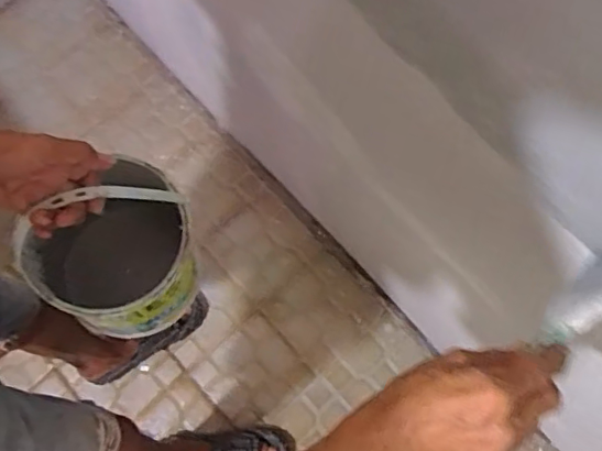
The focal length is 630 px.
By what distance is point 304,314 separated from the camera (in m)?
1.426

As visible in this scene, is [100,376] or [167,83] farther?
[167,83]

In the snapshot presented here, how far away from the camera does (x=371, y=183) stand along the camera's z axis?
90.7 cm

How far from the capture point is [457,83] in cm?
50.1

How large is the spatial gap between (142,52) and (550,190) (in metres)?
1.352

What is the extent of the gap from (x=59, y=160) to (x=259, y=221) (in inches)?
37.76

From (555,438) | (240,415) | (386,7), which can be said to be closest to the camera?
(386,7)

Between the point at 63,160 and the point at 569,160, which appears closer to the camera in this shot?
the point at 569,160

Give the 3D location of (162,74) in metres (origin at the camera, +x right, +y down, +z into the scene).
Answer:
(-0.343, -0.377, 1.616)

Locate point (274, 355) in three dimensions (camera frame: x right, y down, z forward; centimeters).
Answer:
(-5.7, 28.8, 140.1)

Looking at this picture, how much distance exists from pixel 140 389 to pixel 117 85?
75.6 cm

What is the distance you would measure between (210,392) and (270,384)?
0.130m

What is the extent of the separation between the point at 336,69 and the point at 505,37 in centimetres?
32.7

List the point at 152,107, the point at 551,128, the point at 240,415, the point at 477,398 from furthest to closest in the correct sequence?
1. the point at 152,107
2. the point at 240,415
3. the point at 551,128
4. the point at 477,398

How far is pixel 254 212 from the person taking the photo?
1508 mm

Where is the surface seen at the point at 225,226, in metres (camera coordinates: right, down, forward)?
(-0.174, 0.001, 1.488)

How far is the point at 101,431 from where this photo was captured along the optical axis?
2.781ft

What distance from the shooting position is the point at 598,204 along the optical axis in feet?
1.491

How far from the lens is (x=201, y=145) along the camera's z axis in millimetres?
1562

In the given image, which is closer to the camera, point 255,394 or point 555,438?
point 555,438

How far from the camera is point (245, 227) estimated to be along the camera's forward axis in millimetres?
1503

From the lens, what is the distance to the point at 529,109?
0.439m

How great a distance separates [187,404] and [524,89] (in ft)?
3.744
